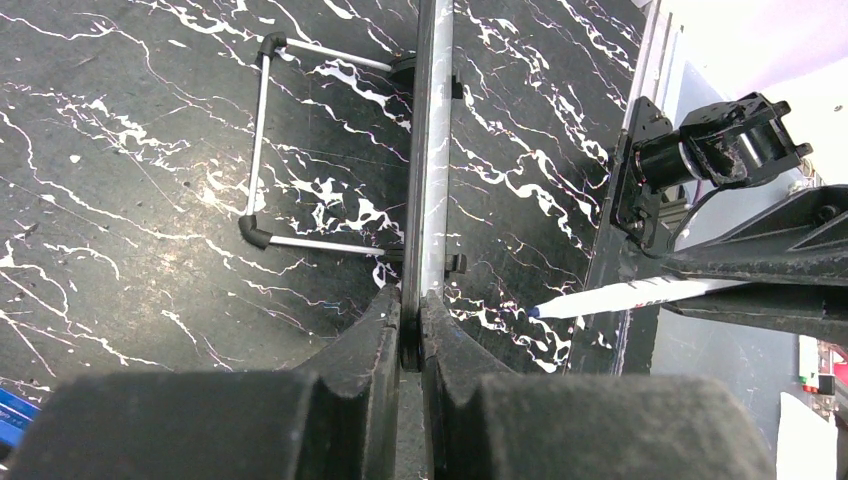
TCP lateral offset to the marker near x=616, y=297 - 7.6 centimeters right
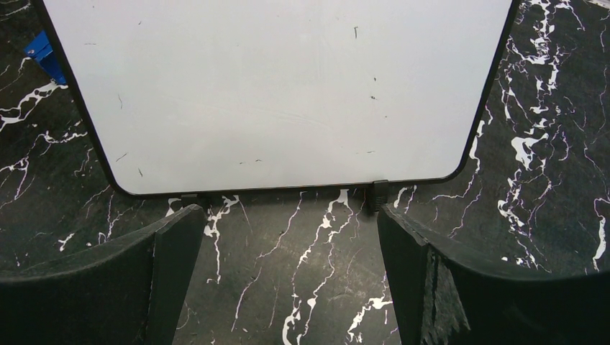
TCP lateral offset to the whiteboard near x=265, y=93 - 1.9 centimeters left
